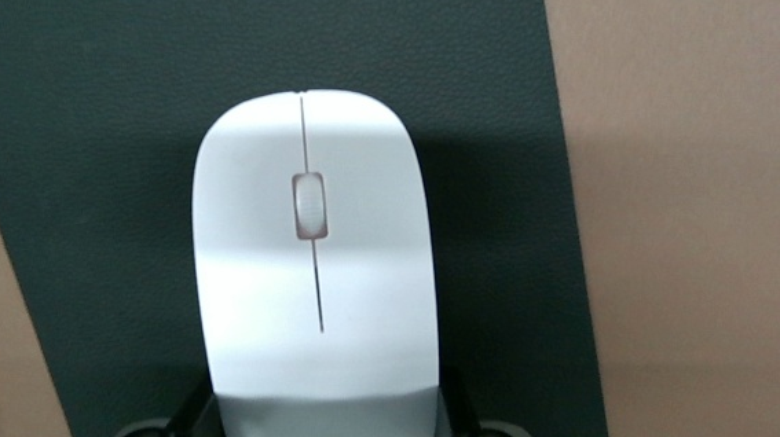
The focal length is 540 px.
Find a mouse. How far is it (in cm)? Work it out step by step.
Pixel: (314, 245)
Edge pixels: (199, 301), (433, 278)
Size in pixels = √((433 − 199)² + (301 − 278)²) = 235 px
True size ≈ 5.8 cm
Depth = focal length × true size / size in pixels = 540 × 5.8 / 235 = 13.3 cm
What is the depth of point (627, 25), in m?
0.140
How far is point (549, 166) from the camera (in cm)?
14.6
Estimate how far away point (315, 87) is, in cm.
14.4
